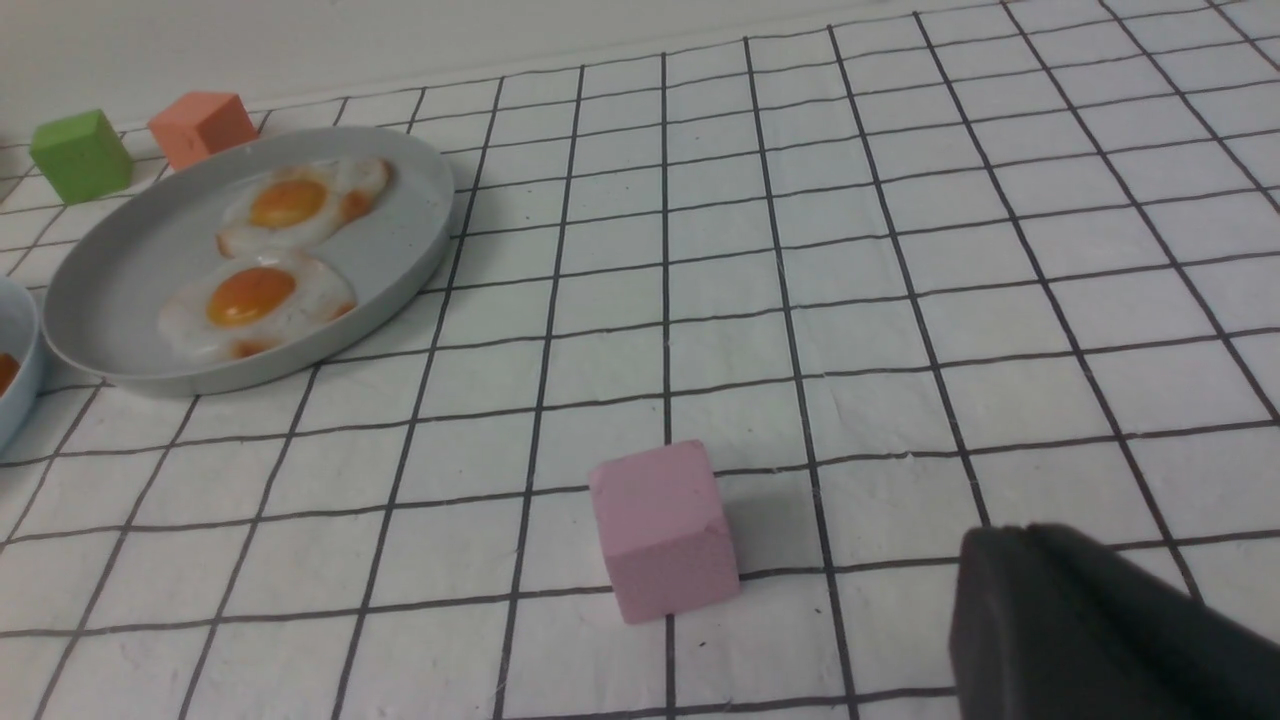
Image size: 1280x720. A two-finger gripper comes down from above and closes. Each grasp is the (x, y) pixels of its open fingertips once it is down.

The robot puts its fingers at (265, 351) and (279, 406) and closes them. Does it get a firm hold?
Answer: Yes

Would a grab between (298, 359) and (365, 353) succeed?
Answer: No

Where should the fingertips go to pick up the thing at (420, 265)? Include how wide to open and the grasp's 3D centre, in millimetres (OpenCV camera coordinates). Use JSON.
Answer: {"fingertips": [[357, 293], [404, 363]], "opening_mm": 59, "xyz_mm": [-116, -21, 379]}

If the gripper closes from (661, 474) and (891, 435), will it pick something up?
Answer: No

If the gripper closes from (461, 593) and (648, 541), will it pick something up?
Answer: No

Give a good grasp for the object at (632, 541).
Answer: [[573, 574], [761, 528]]

